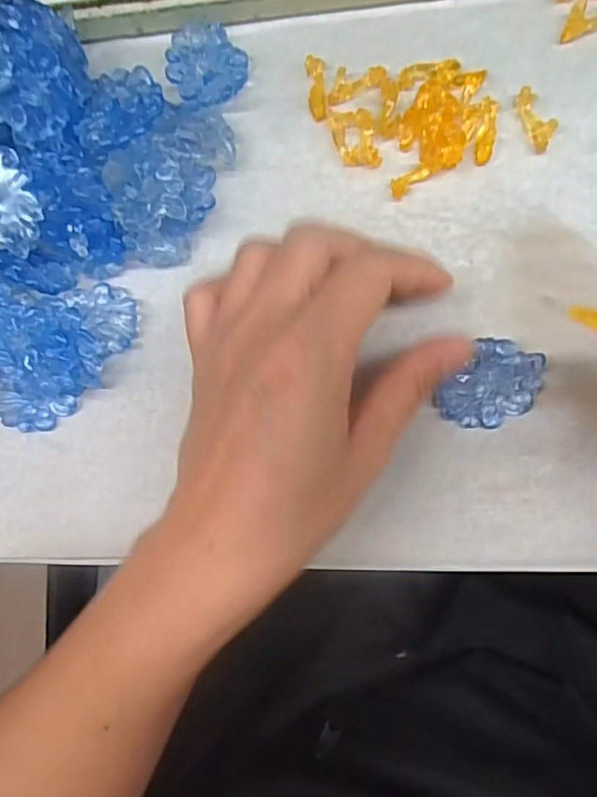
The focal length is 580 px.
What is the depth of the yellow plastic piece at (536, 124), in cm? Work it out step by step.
Edge pixels: (521, 88), (549, 144)
Actual size ≈ 2.3 cm
Size in the image = √((549 − 521)² + (144 − 88)²) = 63 px
Depth = focal length × actual size ÷ size in the image = 580 × 2.3 ÷ 63 = 21.2 cm
